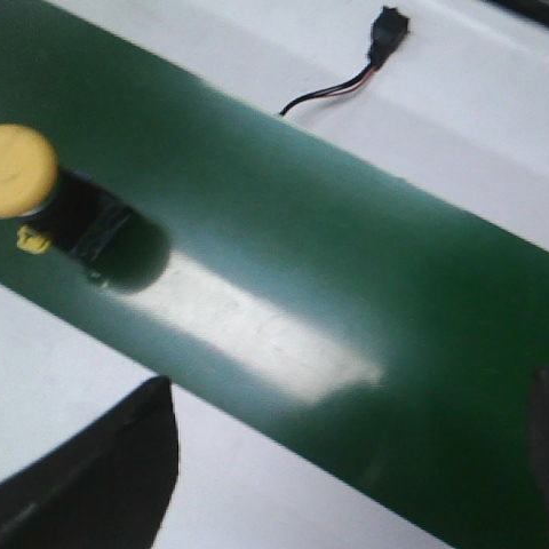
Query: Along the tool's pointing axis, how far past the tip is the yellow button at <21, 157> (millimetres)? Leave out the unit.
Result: 115
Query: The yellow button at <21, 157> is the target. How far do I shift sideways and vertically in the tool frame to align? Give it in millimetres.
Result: left: 127, then up: 33
